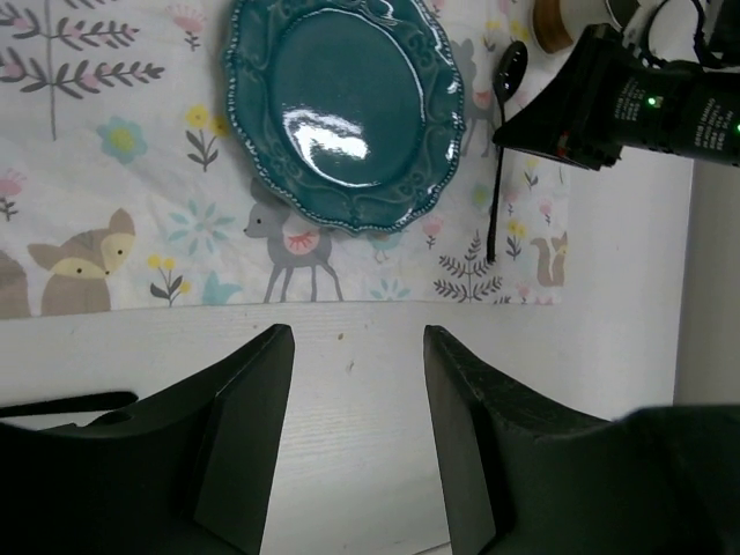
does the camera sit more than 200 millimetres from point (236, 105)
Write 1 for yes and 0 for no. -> 1
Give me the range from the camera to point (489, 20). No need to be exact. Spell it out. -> four hundred twenty-one millimetres
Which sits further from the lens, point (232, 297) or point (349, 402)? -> point (349, 402)
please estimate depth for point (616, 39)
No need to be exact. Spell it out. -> three hundred twenty-three millimetres
